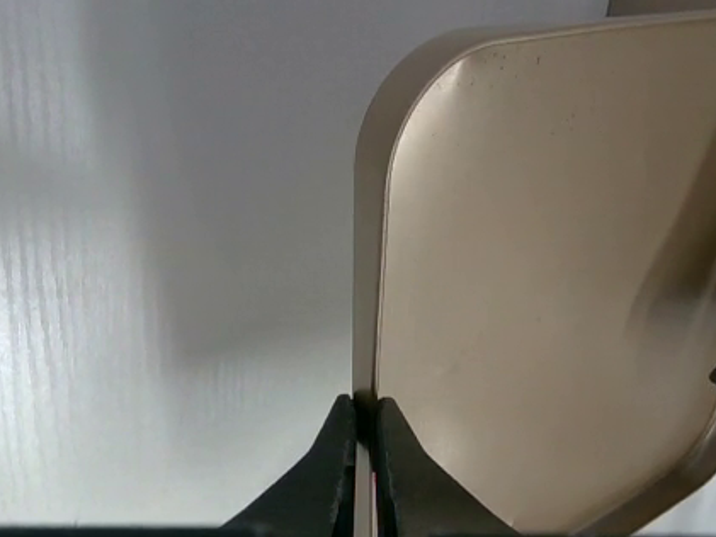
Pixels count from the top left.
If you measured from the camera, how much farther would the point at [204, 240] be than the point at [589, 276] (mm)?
Roughly 49 millimetres farther from the camera.

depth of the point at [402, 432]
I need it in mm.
116 millimetres from the camera.

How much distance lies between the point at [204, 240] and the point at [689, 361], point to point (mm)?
Roughly 181 millimetres in a straight line.

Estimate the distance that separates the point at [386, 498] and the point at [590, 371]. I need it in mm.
Straight line: 138 millimetres.

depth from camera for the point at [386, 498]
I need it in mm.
Maybe 86 millimetres.

